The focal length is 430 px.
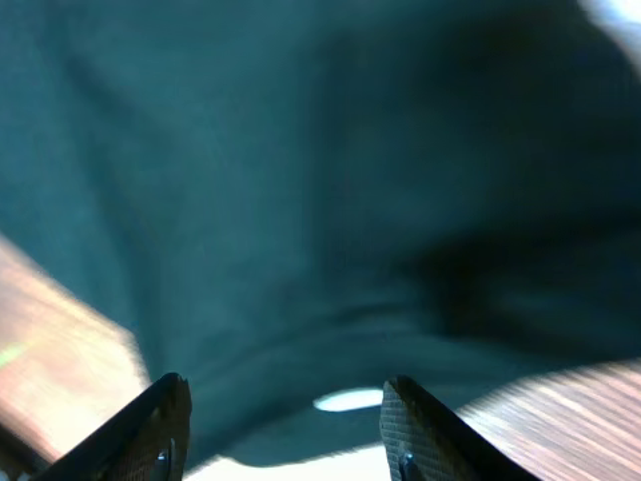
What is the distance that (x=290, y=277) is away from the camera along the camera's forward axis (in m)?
0.183

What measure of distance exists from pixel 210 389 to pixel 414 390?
0.536 ft

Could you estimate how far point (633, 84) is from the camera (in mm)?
124

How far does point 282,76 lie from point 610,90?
0.100m

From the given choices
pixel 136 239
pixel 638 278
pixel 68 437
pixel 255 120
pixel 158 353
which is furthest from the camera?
pixel 68 437

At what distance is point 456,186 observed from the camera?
149 millimetres

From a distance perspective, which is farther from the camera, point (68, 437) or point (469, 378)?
point (68, 437)

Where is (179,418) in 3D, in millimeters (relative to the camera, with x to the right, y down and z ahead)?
(-29, 36, 86)

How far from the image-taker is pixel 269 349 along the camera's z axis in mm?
199

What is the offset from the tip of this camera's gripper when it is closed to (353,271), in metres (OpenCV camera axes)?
(0.021, -0.022, 0.077)

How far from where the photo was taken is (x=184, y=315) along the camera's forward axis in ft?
0.692

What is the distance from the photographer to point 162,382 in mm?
83

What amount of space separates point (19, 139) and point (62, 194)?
1.47 inches

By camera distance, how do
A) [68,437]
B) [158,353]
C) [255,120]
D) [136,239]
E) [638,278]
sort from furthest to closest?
[68,437] > [158,353] > [136,239] > [255,120] > [638,278]

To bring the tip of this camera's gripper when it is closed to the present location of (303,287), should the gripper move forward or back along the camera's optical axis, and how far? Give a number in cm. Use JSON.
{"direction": "forward", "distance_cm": 8.7}

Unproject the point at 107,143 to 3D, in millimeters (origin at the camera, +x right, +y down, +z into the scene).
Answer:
(-99, -45, 193)

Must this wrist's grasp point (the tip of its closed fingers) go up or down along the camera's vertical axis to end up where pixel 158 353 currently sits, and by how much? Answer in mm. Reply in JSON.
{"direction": "down", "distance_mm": 27}

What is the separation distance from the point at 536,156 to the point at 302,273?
9.3 centimetres

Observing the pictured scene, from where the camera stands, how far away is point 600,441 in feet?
0.526

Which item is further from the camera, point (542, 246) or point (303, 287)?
point (303, 287)

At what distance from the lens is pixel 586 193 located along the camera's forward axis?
0.136m

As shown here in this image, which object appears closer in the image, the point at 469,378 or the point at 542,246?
the point at 542,246

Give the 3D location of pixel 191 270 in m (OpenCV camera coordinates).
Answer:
(-0.061, 0.014, 0.200)

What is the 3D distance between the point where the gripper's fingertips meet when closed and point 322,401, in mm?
111

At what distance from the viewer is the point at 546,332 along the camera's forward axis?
0.503ft

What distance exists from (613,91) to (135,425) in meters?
0.144

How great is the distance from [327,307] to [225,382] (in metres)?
0.075
